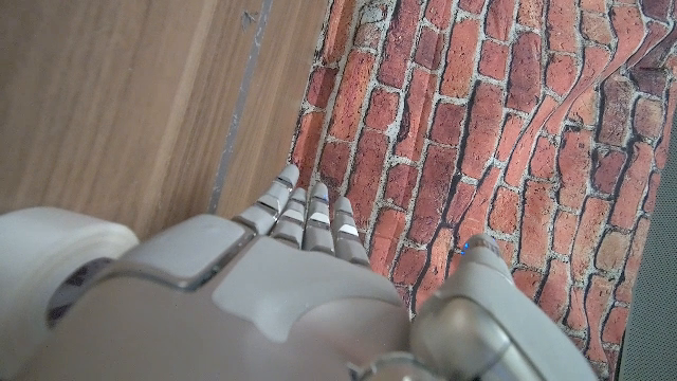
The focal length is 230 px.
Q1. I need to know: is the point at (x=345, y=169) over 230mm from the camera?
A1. yes

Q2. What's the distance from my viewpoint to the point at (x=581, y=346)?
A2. ~526mm

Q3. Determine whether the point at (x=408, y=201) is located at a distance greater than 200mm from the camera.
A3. yes

